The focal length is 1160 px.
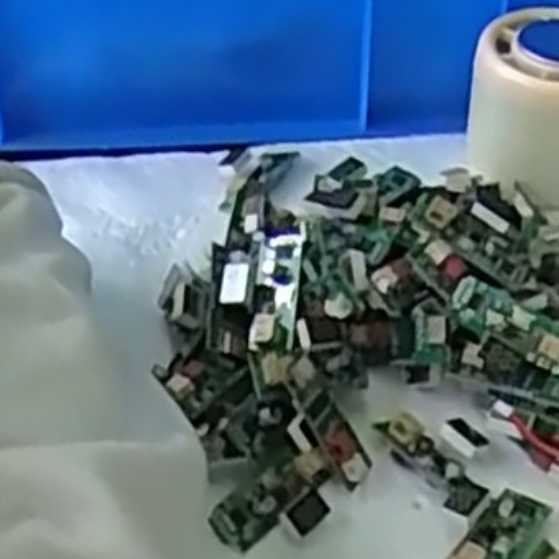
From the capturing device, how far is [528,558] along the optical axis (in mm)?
314

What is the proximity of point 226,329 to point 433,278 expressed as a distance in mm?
66

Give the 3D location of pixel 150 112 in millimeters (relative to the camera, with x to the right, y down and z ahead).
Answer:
(-53, -68, 471)

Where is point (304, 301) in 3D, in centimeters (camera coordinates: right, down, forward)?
(0.8, 0.6, 34.7)

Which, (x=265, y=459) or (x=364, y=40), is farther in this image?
(x=364, y=40)

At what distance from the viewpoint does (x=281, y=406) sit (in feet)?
1.082

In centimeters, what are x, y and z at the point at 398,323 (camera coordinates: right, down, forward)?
(3.6, 1.3, 35.8)

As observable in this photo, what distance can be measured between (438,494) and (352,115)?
186mm

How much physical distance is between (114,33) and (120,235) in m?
0.086

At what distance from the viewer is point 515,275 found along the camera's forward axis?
36.3 centimetres

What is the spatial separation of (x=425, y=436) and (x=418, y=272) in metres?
0.051

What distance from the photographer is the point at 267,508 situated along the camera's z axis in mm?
323

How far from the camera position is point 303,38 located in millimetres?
451

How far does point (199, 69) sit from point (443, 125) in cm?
10.0

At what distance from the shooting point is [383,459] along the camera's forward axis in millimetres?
341

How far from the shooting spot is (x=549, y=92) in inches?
15.50

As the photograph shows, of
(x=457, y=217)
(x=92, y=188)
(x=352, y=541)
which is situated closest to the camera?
(x=352, y=541)

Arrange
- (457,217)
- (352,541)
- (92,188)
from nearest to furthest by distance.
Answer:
(352,541) → (457,217) → (92,188)

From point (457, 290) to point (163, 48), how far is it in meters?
0.172

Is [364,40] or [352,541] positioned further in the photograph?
[364,40]

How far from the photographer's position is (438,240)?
0.361 m

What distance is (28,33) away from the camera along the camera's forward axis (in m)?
0.441

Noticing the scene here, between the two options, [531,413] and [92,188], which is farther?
[92,188]
